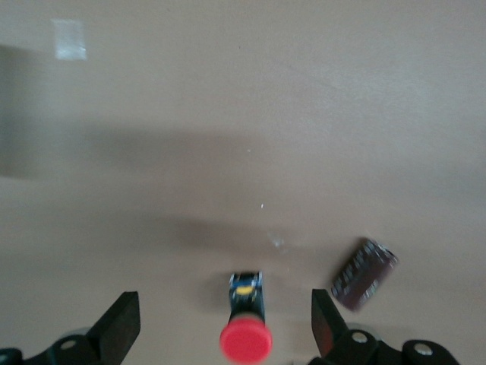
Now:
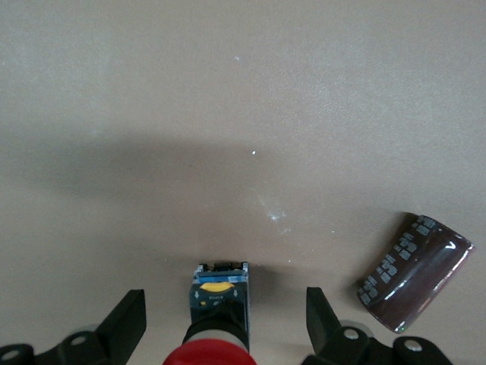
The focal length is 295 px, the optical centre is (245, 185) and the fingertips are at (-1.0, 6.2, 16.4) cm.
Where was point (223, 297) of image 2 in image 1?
[249, 296]
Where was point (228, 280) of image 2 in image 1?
[251, 285]
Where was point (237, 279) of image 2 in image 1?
[256, 283]
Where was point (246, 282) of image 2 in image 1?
[261, 286]
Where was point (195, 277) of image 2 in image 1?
[231, 283]
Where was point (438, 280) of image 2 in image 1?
[377, 281]
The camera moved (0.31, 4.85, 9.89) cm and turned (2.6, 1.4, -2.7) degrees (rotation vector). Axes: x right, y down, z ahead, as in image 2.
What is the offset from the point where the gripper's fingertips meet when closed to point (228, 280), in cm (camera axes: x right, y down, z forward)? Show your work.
In image 1: (251, 285)
Lens distortion: small
Without the rotation = (251, 285) rotated by (-2.6, -1.4, 2.7) degrees = (239, 300)
Disparity in y = 300 − 280 = 20 px
Pixels from centre = 300 − 185 = 115 px
Depth = (focal length × move down − pixels from centre × move ahead) ÷ disparity = (295 × 4.85 − 115 × 9.89) ÷ 20 = (1430.75 − 1137.35) ÷ 20 = 293.4 ÷ 20 = 14.7 cm
Right of the camera = (x − centre x) × depth ÷ focal length = (228 − 245) × 14.7 ÷ 295 = -0.8 cm
Down from the camera = (y − centre y) × depth ÷ focal length = (280 − 185) × 14.7 ÷ 295 = 4.7 cm
Offset = (right, down, depth) − fingertips = (-0.8, 4.7, 14.7) − (-1.0, 6.2, 16.4) = (0.2, -1.5, -1.7) cm
Between the fingers? maybe
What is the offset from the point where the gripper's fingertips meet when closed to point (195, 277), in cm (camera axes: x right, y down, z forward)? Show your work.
In image 1: (231, 283)
Lens distortion: small
Without the rotation = (231, 283) rotated by (-2.6, -1.4, 2.7) degrees = (218, 297)
Disparity in x = 218 − 195 = 23 px
Pixels from centre = 218 − 245 = -27 px
Depth = (focal length × move right − pixels from centre × move ahead) ÷ disparity = (295 × 0.31 − (-27) × 9.89) ÷ 23 = (91.45 − (-267.03)) ÷ 23 = 358.48 ÷ 23 = 15.6 cm
Right of the camera = (x − centre x) × depth ÷ focal length = (195 − 245) × 15.6 ÷ 295 = -2.6 cm
Down from the camera = (y − centre y) × depth ÷ focal length = (277 − 185) × 15.6 ÷ 295 = 4.9 cm
Offset = (right, down, depth) − fingertips = (-2.6, 4.9, 15.6) − (-1.0, 6.2, 16.4) = (-1.6, -1.3, -0.8) cm
Between the fingers? maybe
